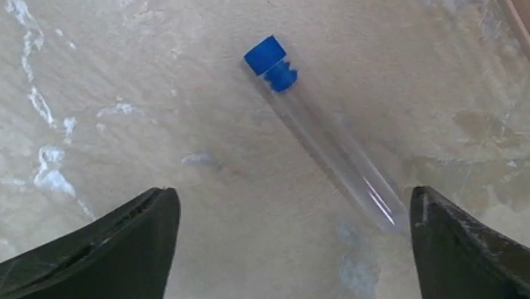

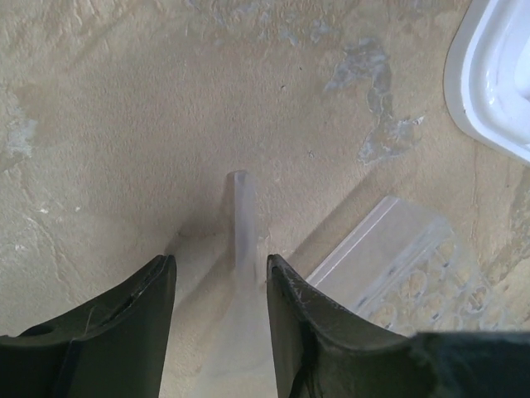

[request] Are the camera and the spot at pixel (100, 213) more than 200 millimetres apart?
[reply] No
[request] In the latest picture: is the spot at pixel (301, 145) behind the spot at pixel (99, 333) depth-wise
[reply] Yes
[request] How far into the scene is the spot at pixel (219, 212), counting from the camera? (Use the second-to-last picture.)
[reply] 183 millimetres
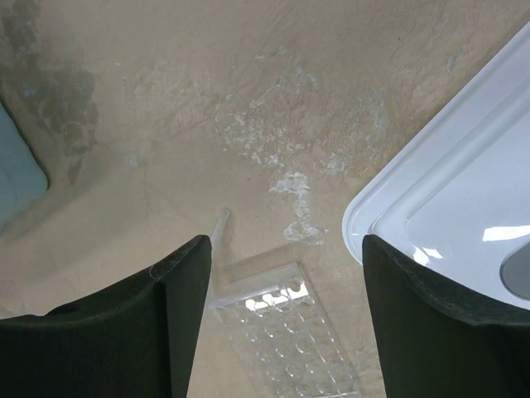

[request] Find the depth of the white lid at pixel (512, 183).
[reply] 197 millimetres
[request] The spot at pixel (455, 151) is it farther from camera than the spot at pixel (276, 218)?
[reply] No
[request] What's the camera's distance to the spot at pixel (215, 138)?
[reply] 292 millimetres
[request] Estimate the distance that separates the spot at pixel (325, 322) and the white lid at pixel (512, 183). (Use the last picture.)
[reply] 174 millimetres
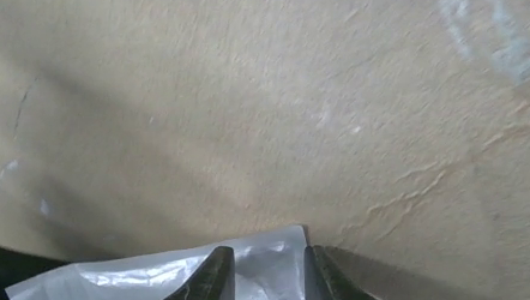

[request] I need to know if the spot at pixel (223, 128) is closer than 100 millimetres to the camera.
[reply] No
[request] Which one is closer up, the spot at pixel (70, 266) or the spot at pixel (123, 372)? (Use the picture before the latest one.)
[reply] The spot at pixel (123, 372)
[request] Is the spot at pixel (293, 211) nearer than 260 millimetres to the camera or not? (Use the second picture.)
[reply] Yes
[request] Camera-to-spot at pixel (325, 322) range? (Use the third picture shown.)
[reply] 295 millimetres
